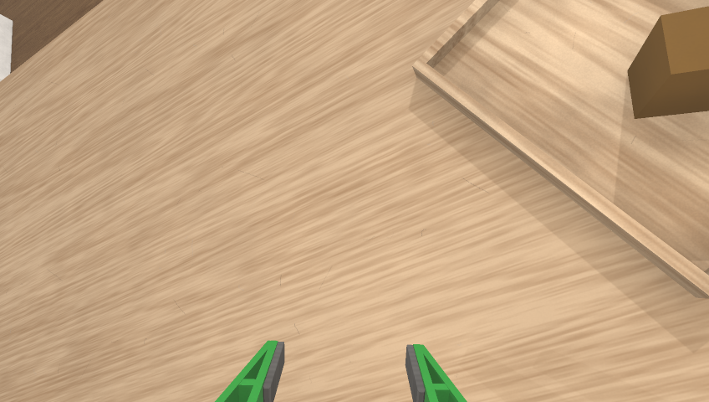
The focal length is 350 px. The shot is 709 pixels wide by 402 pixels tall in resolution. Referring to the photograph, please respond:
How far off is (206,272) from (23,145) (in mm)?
298

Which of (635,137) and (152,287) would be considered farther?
(152,287)

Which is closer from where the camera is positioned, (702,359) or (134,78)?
(702,359)

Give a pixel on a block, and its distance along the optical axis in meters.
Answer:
(672, 66), 0.130 meters

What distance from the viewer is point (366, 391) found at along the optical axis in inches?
7.31

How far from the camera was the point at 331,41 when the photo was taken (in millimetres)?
246

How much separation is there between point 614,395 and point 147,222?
30.7cm

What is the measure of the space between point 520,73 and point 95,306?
0.34 m

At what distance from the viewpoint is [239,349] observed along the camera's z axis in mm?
220

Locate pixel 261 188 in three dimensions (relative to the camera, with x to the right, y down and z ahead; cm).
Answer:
(-6.4, -0.8, 24.1)

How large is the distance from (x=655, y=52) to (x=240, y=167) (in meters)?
0.23

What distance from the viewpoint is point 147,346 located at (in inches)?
9.76

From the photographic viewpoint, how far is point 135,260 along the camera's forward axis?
0.27m

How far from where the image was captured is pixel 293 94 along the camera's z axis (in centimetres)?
24.8

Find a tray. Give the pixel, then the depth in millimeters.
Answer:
(584, 116), 172 millimeters

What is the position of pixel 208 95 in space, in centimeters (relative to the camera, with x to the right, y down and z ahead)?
(-11.7, -8.5, 28.1)

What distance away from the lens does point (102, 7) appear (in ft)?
1.22

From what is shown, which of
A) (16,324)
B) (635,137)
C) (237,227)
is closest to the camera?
(635,137)

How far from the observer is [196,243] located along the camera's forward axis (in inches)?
9.90
